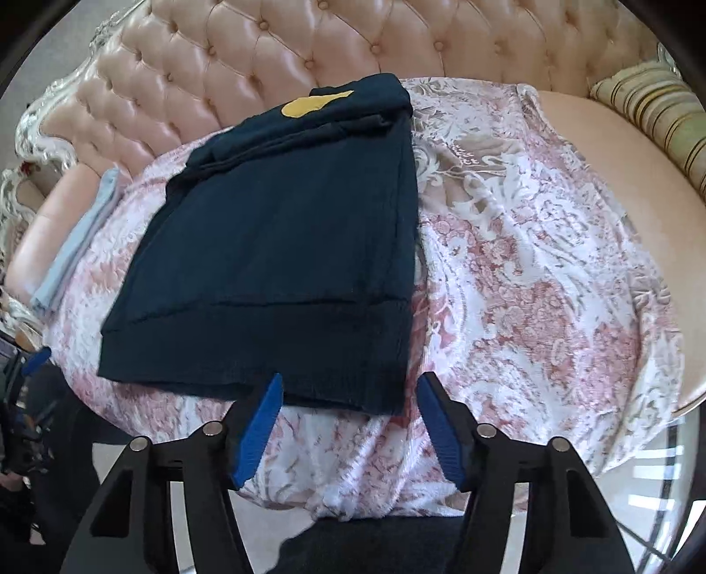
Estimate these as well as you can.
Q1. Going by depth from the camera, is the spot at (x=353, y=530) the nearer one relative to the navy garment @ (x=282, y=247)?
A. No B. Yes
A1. B

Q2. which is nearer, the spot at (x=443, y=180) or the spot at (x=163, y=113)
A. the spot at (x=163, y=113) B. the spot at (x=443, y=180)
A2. B

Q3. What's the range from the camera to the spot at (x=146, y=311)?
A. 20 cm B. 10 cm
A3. A

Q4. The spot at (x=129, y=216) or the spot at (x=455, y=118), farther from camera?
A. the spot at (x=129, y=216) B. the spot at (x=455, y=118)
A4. A

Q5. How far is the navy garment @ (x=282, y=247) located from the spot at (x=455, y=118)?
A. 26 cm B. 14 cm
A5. A

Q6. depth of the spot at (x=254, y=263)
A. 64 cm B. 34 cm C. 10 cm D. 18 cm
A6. D

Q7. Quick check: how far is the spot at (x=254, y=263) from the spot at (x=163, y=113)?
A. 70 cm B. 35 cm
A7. A

